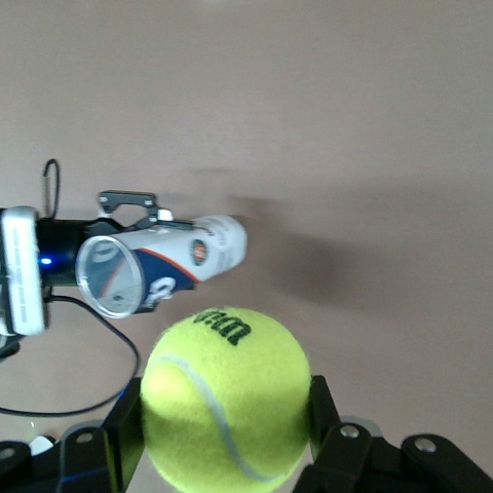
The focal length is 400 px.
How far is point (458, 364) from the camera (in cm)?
40.2
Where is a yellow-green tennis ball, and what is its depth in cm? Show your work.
Pixel: (227, 377)
Opposite edges: (143, 400), (307, 400)
Apparent size = 307 - 143 = 164 px
Actual size ≈ 5.3 cm
Distance = focal length · actual size / apparent size = 400 · 5.3 / 164 = 12.9 cm
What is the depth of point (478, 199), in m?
0.371
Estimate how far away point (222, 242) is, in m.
0.470
